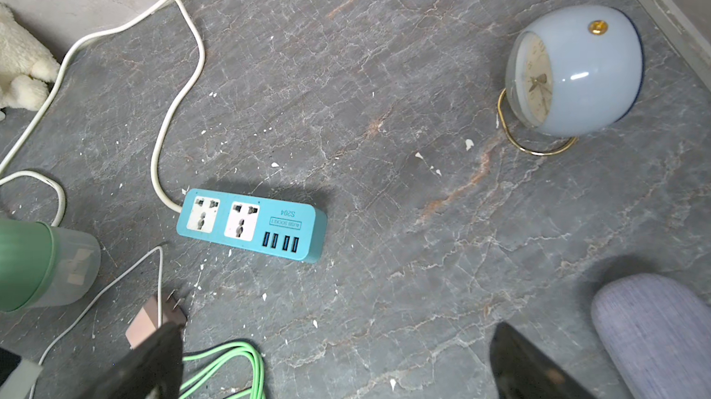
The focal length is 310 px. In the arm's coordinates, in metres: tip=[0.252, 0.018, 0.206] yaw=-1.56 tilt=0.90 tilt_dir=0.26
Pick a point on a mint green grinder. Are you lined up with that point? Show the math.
Mint green grinder: pixel (11, 265)
Spot straight below the gripper: (410, 314)
Gap right in the image ≈ -0.369 m
Gap up in the image ≈ 0.034 m
Image right, in the arm's axes = (cos(yaw), sin(yaw)) = (cos(-1.56), sin(-1.56)) = (0.011, -1.000)
Image up, in the arm's axes = (-sin(yaw), cos(yaw)) = (1.000, 0.011)
Move = gap right × image right + gap up × image up = -0.369 × (0.011, -1.000) + 0.034 × (1.000, 0.011) = (0.030, 0.369) m
Goal = tip + move = (0.252, 0.018) + (0.030, 0.369) = (0.282, 0.387) m
Distance to move = √(0.030² + 0.369²) = 0.370 m
Lined up (within 0.02 m)? 0.370 ≥ 0.02, so no
